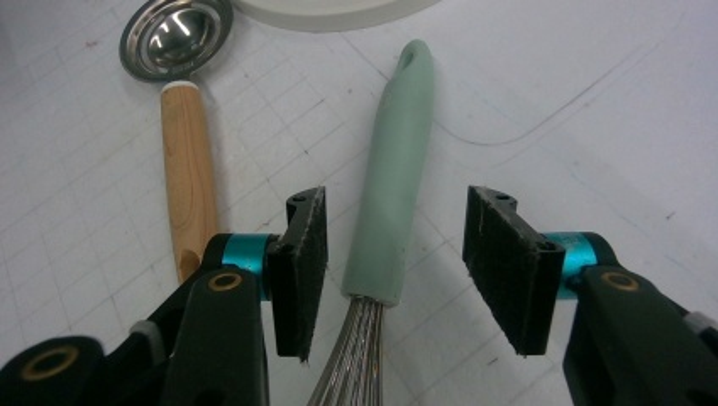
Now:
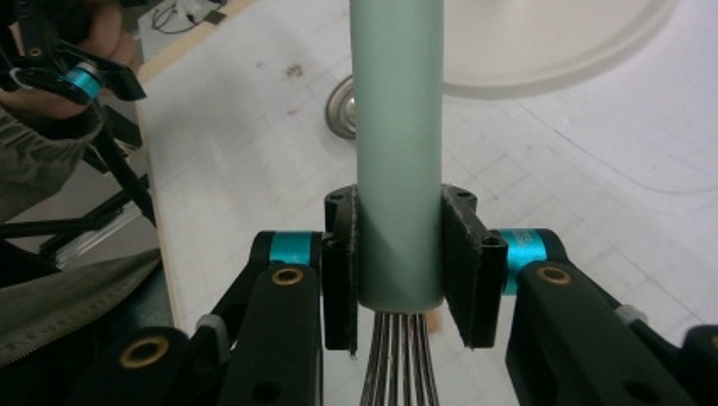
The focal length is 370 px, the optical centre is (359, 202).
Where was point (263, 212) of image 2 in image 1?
[44, 175]
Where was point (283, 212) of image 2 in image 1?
[69, 174]
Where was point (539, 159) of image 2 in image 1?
[357, 106]
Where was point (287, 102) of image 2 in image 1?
[86, 31]
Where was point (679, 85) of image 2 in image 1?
[506, 20]
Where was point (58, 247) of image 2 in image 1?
out of view
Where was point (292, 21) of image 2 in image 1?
out of view
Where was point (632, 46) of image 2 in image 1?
out of view
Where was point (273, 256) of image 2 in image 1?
on the gripper
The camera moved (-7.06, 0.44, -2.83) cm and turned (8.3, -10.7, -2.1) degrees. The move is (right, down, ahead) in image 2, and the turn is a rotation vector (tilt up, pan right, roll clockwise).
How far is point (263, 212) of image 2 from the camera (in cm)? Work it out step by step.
In image 1: (44, 175)
Lens distortion: small
With the camera's turn undone = (44, 175) rotated by (-8.3, 10.7, 2.1) degrees = (148, 220)
Shift in x = 148 - 263 = -115 px
Pixels from centre = 148 - 359 = -211 px
Depth = (focal length * move right - pixels from centre * move ahead) / shift = (370 * (-7.06) - (-211) * (-2.83)) / (-115) = (-2612.2 - 597.13) / (-115) = -3209.33 / (-115) = 27.9 cm
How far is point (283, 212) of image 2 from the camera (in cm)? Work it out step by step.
In image 1: (69, 174)
Lens distortion: small
With the camera's turn undone = (69, 174) rotated by (-8.3, 10.7, 2.1) degrees = (168, 220)
Shift in x = 168 - 283 = -115 px
Pixels from centre = 168 - 359 = -191 px
Depth = (focal length * move right - pixels from centre * move ahead) / shift = (370 * (-7.06) - (-191) * (-2.83)) / (-115) = (-2612.2 - 540.53) / (-115) = -3152.73 / (-115) = 27.4 cm
